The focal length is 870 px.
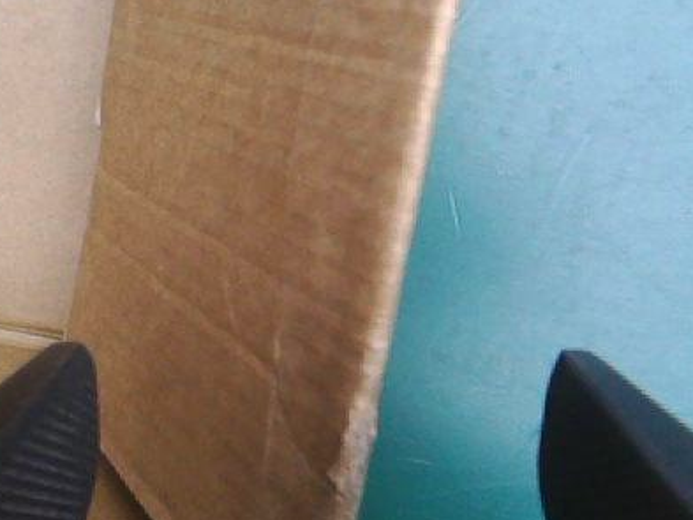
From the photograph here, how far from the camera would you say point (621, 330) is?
220mm

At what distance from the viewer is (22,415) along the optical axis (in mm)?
97

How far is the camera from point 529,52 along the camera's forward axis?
206mm

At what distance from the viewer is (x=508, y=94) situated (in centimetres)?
20.8

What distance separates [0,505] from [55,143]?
13.7 centimetres

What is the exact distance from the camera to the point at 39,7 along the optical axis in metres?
0.20

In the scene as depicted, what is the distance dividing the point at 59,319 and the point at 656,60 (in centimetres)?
15.9

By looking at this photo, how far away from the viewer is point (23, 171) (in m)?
0.21

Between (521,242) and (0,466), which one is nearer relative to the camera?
(0,466)

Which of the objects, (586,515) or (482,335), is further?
(482,335)

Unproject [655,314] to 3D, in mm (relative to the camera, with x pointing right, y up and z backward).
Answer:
(75, -13, -219)

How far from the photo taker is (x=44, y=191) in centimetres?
21.3

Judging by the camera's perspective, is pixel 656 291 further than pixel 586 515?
Yes

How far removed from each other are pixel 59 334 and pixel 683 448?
165 mm

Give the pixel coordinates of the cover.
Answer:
[260, 133]

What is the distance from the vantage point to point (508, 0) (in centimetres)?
20.3

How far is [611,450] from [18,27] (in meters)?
0.17

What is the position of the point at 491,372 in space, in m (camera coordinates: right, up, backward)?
(0.036, -0.028, -0.223)
